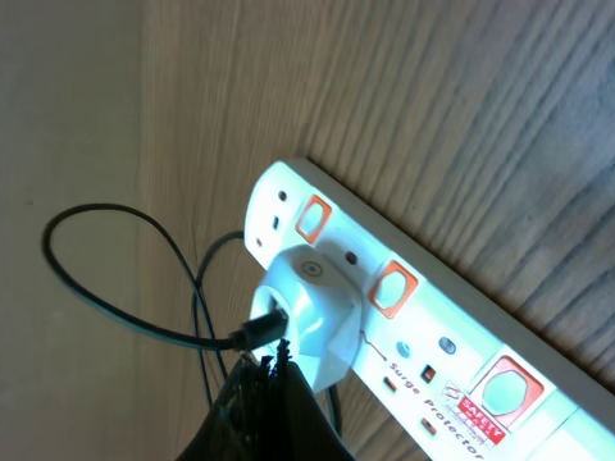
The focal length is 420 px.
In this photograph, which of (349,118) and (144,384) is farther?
(144,384)

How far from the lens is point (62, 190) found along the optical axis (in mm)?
438

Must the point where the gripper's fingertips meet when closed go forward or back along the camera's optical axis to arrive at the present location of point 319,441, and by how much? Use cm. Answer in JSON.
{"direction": "back", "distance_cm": 3.5}

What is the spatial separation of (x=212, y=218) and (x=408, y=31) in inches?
8.72

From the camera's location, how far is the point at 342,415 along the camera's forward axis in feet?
0.85

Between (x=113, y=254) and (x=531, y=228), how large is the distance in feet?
1.67

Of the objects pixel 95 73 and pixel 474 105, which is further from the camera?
pixel 95 73

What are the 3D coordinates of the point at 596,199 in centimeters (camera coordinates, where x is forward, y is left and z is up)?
(13.8, -9.1, 1.0)

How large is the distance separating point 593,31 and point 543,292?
86 mm

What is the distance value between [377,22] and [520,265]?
118 mm

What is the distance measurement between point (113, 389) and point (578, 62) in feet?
2.62

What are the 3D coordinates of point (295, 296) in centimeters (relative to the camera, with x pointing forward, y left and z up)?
(17.2, 0.5, -2.7)

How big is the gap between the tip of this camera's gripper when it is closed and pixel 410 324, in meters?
0.09

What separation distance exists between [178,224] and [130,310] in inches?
11.01

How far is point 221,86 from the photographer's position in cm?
29.4

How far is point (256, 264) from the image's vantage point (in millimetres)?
304

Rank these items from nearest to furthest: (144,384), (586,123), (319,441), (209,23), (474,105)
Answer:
1. (319,441)
2. (586,123)
3. (474,105)
4. (209,23)
5. (144,384)

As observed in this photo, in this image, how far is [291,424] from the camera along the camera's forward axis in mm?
64

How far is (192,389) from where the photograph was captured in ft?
1.52

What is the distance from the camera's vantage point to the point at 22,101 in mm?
364

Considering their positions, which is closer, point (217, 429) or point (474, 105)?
point (217, 429)

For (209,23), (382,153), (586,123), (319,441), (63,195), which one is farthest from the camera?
(63,195)

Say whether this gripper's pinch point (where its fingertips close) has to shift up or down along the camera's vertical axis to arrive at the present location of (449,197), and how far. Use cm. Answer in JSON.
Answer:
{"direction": "up", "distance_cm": 4.8}

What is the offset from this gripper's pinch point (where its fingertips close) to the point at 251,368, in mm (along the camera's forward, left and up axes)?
(-11, 4, 6)

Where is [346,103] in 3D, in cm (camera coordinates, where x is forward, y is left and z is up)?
(20.8, -1.9, 6.3)

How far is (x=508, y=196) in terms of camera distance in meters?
0.16

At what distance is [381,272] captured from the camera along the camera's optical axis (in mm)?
182
